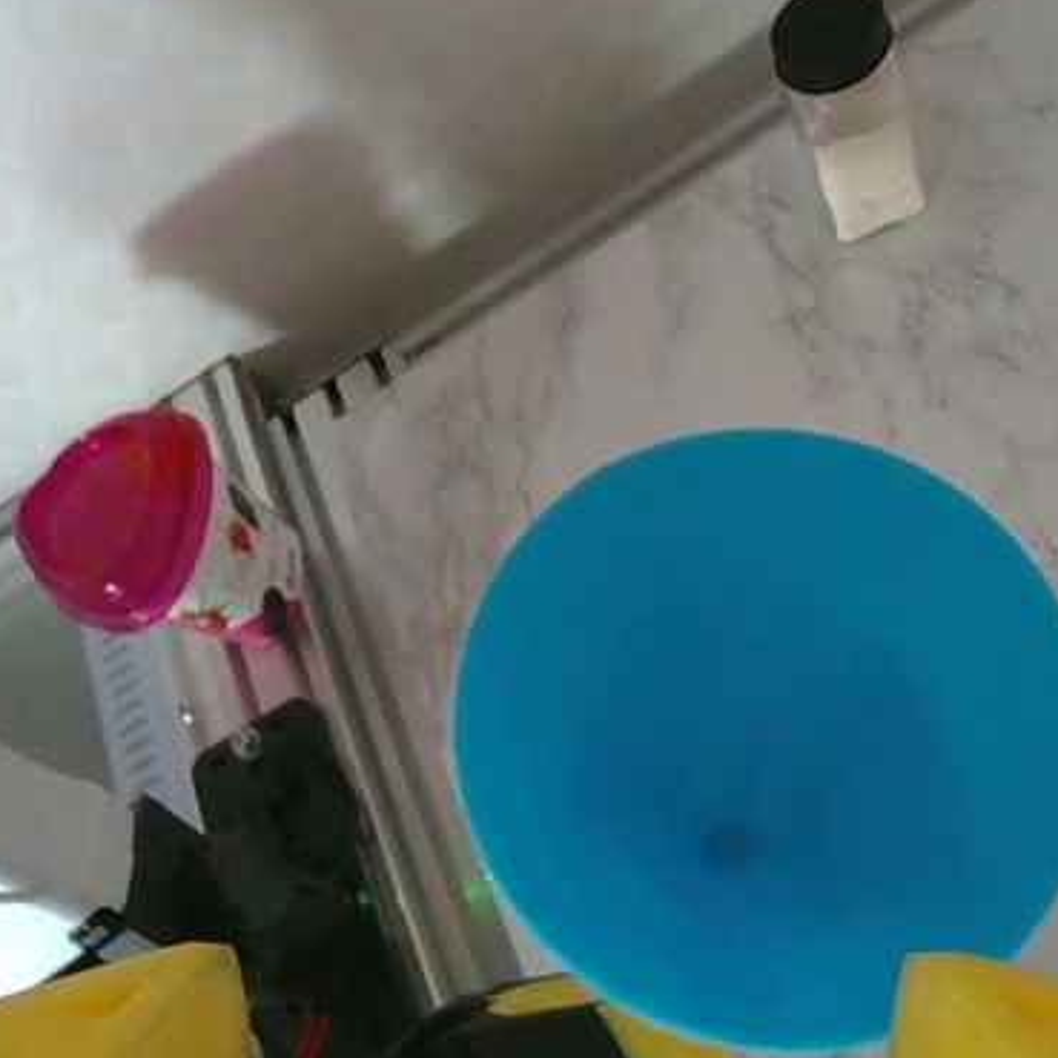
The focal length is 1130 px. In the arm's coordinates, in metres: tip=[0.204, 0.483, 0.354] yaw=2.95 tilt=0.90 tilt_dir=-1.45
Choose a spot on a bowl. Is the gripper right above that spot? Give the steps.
Bowl: pixel (769, 732)
Going straight down, the gripper lands at: (929, 1051)
Gap right in the picture ≈ 0.008 m (as if seen from straight overhead; perspective puts the point's pixel left of the landing spot)
Gap up in the picture ≈ 0.035 m
Picture right, in the arm's axes = (cos(yaw), sin(yaw)) = (cos(2.95), sin(2.95)) = (-0.982, 0.190)
Picture up, in the arm's axes = (-sin(yaw), cos(yaw)) = (-0.190, -0.982)
Move = gap right · picture right + gap up · picture up = 0.008 · (-0.982, 0.190) + 0.035 · (-0.190, -0.982) = (-0.015, -0.033) m
Goal = tip + move = (0.204, 0.483) + (-0.015, -0.033) = (0.189, 0.450) m
Distance to move = √((-0.015)² + (-0.033)²) = 0.036 m
Lined up (within 0.02 m)? 0.036 ≥ 0.02, so no
